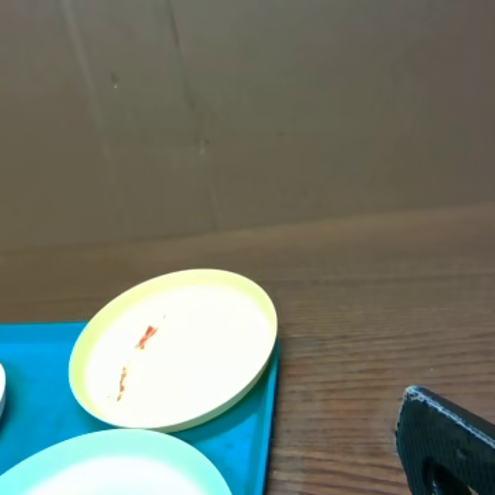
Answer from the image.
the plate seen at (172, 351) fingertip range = 30.9 centimetres
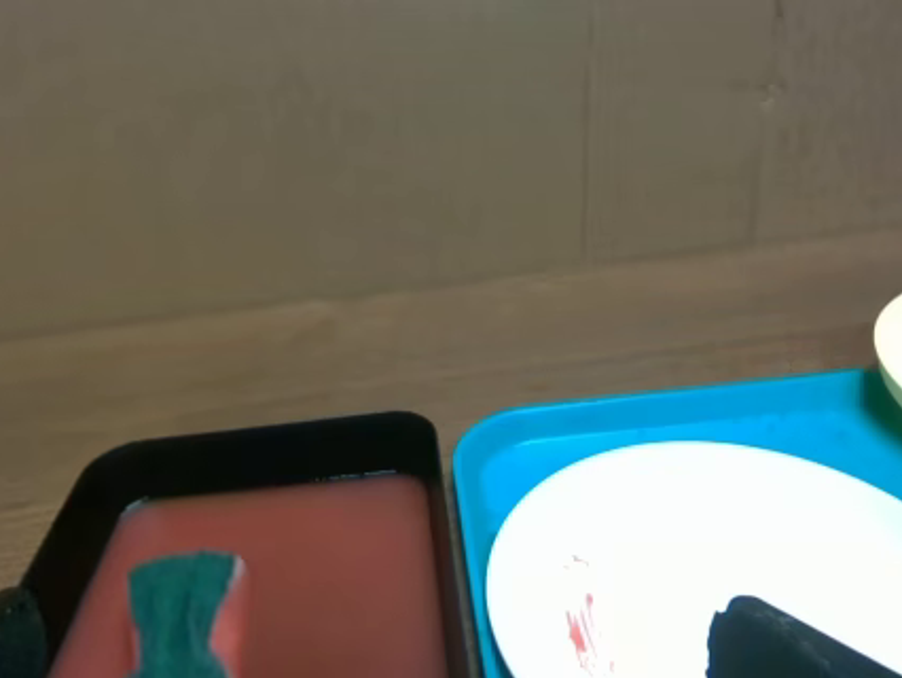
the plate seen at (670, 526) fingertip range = 26.4 centimetres
